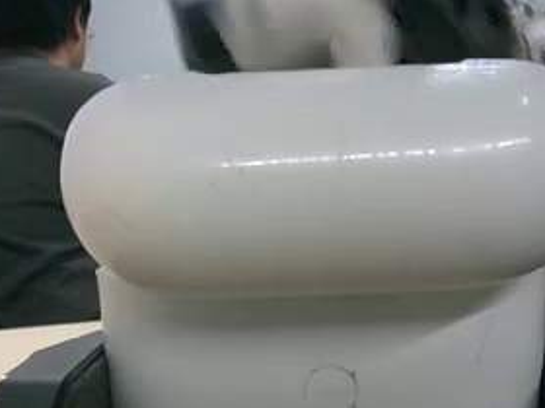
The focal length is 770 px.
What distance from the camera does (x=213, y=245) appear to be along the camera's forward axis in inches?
2.96

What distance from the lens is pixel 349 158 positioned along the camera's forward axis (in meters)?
0.075

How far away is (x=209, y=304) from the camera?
0.082 m

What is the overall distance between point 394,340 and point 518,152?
23 millimetres

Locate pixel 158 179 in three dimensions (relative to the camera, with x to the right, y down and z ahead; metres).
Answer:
(-0.011, -0.002, 0.076)

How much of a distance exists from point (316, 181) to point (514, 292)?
0.084 ft

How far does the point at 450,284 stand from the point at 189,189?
0.028 meters

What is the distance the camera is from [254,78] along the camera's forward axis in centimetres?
8.5

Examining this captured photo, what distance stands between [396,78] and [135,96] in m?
0.027

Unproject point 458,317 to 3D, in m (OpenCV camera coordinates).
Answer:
(0.020, 0.012, 0.081)

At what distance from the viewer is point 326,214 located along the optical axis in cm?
7.4

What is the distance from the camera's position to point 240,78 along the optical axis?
85 mm

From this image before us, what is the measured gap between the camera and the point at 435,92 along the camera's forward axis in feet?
0.261

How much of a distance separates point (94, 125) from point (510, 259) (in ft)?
0.147

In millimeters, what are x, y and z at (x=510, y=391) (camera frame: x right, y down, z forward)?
(26, 21, 83)

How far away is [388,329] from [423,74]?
1.06 inches

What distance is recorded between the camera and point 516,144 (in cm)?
7.5

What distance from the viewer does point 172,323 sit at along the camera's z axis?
83 millimetres
